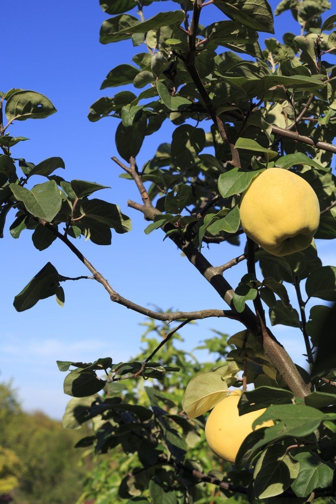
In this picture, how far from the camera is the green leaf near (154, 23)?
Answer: It's 0.72 m away.
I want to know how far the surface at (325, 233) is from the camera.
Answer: That's 0.92 m.
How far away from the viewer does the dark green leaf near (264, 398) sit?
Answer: 0.69 m or so.
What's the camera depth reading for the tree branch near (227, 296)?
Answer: Close to 0.85 m.
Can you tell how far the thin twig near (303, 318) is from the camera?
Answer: 0.92 m or so.
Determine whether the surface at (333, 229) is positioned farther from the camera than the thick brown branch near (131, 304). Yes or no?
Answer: yes
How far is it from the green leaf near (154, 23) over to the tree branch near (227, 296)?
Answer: 0.32 m or so.
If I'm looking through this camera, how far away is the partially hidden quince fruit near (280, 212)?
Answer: About 0.71 m.
